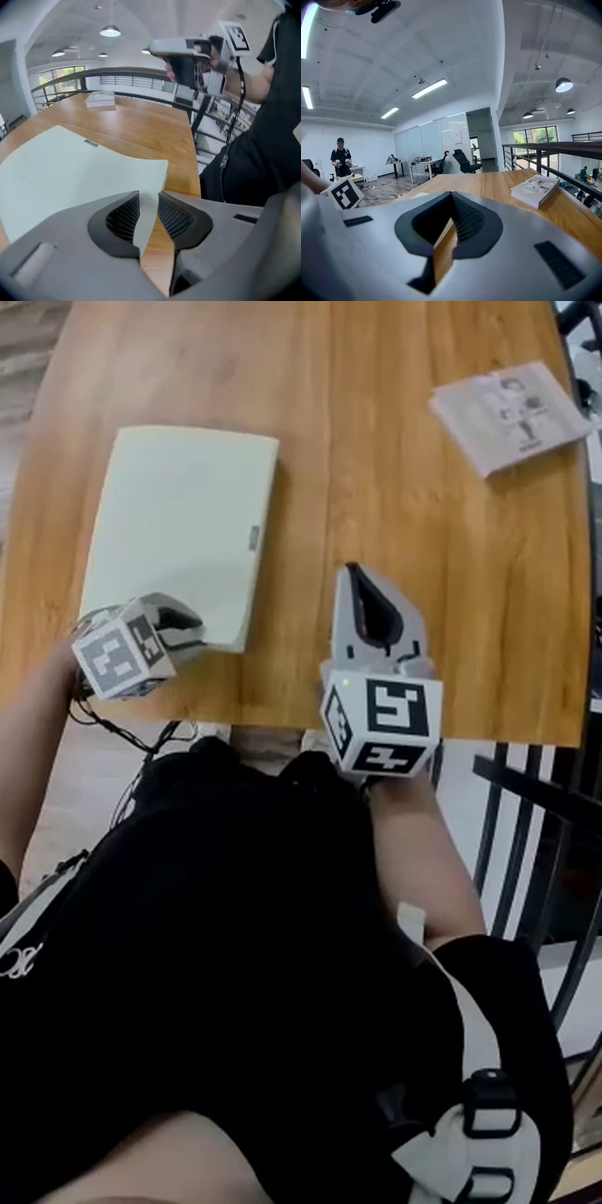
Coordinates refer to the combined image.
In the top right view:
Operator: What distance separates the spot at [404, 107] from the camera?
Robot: ~156.8 in.
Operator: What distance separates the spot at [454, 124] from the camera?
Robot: ~126.5 in.
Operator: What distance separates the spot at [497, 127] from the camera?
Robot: ~103.1 in.
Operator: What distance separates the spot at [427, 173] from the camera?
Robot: ~152.9 in.
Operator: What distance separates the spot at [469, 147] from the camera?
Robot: ~120.8 in.
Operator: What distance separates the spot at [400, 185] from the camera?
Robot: ~106.9 in.
